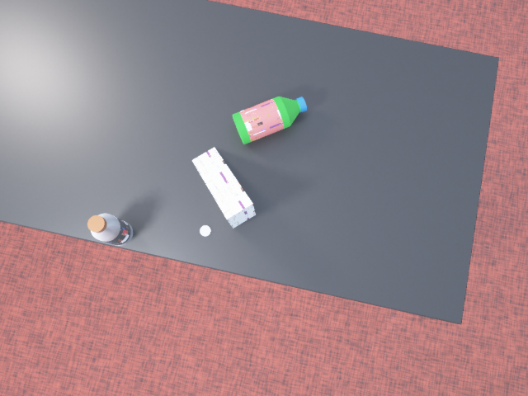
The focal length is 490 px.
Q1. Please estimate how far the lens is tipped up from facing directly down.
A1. ~11°

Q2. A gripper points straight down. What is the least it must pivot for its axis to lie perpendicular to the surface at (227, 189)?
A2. ~36°

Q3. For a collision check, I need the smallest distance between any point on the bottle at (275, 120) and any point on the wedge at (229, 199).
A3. ~5.4 centimetres

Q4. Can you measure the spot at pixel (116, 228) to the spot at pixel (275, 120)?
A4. ~37.2 centimetres

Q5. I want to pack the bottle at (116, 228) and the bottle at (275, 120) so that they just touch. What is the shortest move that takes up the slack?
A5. ~28.6 centimetres

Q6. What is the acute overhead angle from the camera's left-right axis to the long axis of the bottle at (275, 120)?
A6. ~22°

